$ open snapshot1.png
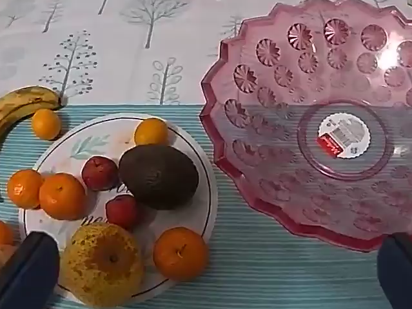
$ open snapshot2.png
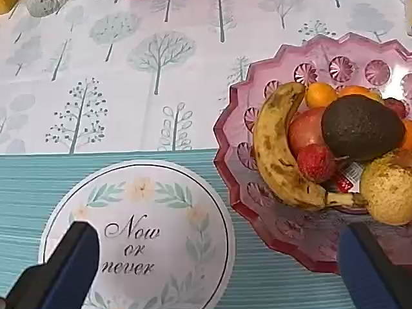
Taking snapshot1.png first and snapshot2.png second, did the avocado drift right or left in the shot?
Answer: Right
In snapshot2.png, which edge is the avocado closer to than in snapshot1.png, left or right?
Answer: Right
